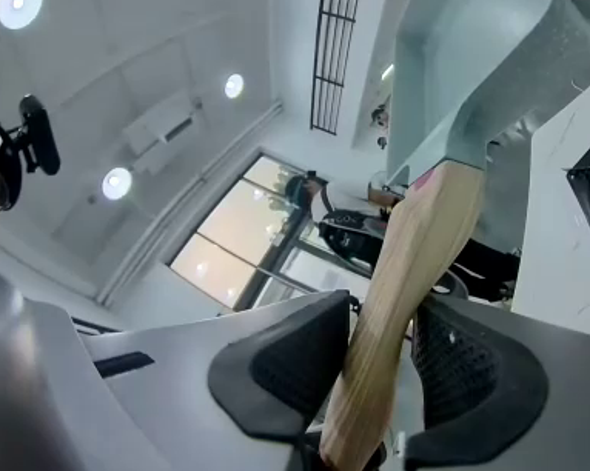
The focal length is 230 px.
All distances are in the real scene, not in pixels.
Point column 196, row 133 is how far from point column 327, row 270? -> 4.06 m
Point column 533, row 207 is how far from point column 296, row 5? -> 5.38 m
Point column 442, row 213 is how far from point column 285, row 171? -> 5.84 m
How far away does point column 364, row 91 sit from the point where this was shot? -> 4.18 m
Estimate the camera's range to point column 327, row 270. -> 4.74 m
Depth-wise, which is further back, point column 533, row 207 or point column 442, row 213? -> Point column 533, row 207
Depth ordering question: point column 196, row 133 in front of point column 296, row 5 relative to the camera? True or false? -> False
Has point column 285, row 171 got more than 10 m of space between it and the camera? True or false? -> False
